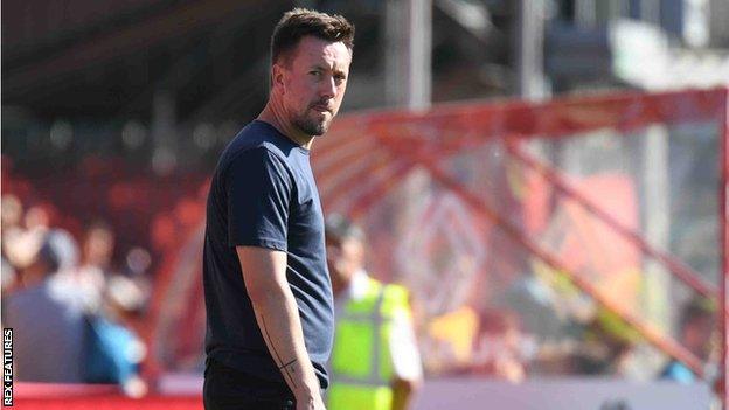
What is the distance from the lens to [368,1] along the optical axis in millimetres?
37719

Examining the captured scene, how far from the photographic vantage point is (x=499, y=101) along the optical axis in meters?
38.6

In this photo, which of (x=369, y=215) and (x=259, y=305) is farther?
(x=369, y=215)

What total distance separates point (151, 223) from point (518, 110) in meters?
17.1

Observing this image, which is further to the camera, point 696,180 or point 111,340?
point 696,180

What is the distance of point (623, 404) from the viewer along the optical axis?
18906mm

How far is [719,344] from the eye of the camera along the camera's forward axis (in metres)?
19.2

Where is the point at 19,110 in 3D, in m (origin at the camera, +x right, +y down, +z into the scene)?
(-4.18, -1.15, 46.72)

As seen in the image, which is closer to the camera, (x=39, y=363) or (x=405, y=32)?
(x=39, y=363)

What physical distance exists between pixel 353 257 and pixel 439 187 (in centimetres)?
764

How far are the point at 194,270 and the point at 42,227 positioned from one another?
6.45m

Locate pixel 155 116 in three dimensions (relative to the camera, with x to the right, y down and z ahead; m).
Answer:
(-2.59, -1.10, 47.97)

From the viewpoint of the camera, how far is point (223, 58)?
4647cm

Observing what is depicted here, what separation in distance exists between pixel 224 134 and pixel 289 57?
107ft

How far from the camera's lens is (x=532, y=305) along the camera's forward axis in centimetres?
2216

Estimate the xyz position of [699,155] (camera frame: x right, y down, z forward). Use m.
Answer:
(2.62, -0.38, 30.14)

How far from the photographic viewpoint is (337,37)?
9.15 m

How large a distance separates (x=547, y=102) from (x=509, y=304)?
2106 mm

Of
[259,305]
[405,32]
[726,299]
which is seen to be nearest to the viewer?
[259,305]

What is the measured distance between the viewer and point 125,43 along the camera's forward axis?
44187 millimetres

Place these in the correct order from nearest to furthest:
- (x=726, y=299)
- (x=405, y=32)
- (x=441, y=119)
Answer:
(x=726, y=299) → (x=441, y=119) → (x=405, y=32)

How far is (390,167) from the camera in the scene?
906 inches

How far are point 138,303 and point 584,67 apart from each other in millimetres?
7240
